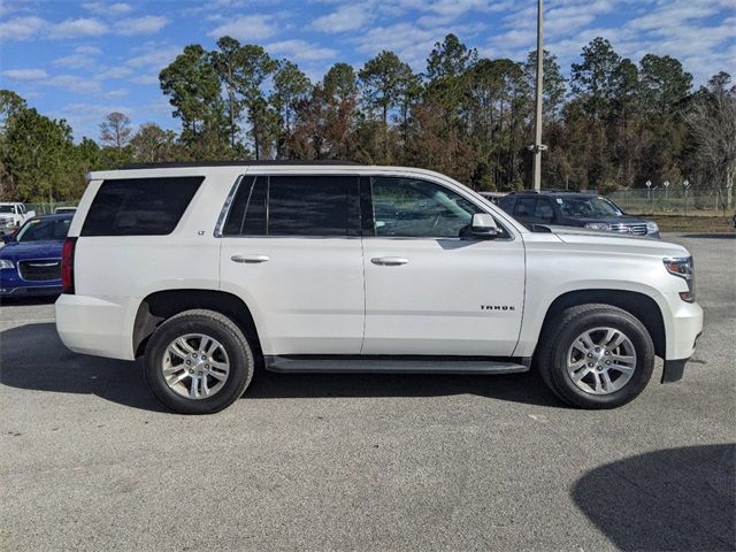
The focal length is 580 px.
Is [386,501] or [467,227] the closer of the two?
[386,501]

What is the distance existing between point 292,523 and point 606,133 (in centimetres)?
7077

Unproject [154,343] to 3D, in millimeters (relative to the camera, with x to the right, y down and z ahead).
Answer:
(-1702, 537, 4664)

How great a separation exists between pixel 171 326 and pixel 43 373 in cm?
219

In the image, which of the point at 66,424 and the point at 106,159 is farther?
the point at 106,159

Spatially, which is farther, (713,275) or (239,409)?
(713,275)

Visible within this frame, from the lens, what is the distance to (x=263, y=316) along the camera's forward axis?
4.68 metres

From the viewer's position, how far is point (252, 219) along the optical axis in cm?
475

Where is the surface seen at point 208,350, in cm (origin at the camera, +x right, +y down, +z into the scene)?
(-128, 60, 471)

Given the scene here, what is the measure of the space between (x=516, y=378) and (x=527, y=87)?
213ft

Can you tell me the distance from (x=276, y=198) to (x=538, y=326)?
7.72ft

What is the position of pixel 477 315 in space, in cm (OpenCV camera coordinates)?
(87, 31, 463)

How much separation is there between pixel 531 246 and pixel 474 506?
2.15 metres

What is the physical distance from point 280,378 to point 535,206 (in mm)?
10136

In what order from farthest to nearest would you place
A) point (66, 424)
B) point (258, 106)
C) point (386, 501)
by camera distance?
point (258, 106) > point (66, 424) > point (386, 501)

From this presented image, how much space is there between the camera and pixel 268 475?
369 centimetres

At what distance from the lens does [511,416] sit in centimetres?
459

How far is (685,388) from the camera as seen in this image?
5246 mm

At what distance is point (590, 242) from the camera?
4758 millimetres

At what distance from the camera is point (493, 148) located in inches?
2547

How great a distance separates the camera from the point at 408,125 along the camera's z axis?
193 ft

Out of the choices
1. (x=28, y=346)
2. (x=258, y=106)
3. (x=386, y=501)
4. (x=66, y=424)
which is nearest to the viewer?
(x=386, y=501)

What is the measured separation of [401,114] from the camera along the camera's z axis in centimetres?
6138
